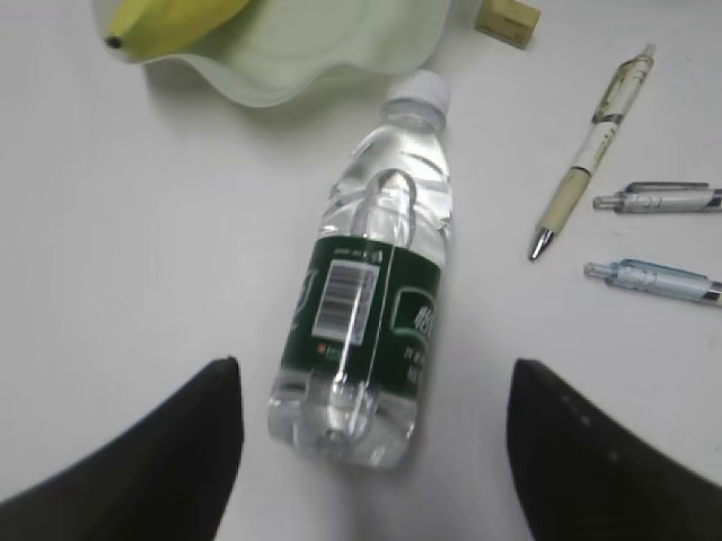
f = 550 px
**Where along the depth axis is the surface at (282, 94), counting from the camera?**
Around 276mm.

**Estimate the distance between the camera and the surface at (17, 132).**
Around 298mm.

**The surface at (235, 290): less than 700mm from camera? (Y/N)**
Y.

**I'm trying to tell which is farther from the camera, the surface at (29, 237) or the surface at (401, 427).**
The surface at (29, 237).

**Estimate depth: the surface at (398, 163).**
Around 240mm.

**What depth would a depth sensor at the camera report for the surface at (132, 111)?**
Around 302mm.

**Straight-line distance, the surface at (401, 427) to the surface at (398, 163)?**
Around 109mm.

